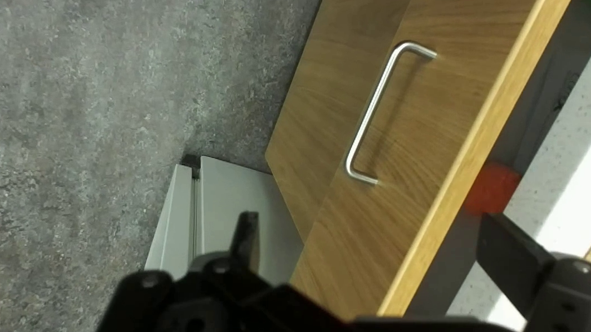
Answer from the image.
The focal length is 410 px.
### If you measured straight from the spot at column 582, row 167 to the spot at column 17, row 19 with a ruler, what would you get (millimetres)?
1069mm

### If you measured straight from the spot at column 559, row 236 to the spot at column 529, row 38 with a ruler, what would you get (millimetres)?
114mm

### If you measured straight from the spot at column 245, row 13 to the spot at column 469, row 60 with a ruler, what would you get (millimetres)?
806mm

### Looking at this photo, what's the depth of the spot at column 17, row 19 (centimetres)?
89.4cm

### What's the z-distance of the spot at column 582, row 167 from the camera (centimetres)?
22.5cm

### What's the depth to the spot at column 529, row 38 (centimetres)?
23.1cm

